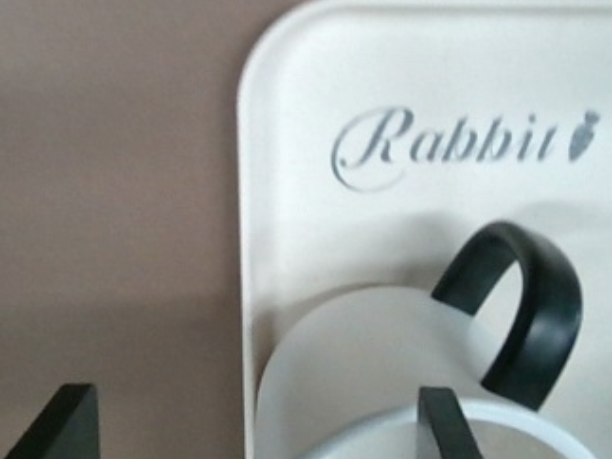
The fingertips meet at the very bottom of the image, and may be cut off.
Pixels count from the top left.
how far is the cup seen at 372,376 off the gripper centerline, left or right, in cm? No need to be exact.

Should be 3 cm right.

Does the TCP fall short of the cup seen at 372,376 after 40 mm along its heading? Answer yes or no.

No.

